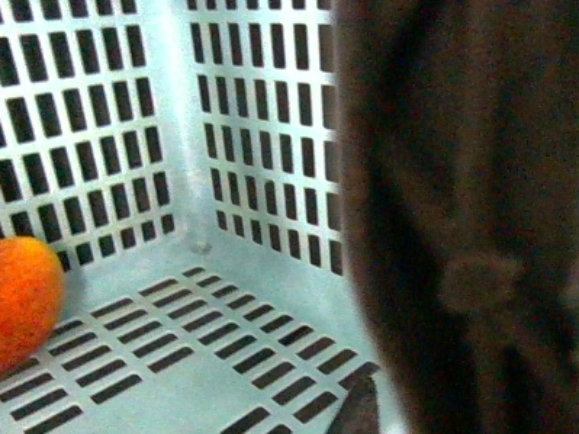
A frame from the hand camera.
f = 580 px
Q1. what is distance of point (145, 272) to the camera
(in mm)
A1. Close to 342 mm.

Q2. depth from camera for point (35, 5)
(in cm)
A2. Depth: 28.5 cm.

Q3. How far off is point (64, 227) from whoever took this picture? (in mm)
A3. 308 mm.

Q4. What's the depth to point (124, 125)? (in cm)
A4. That's 32.3 cm.

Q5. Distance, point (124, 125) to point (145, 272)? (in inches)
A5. approx 3.2 in

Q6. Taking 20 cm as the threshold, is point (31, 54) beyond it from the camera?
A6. Yes.

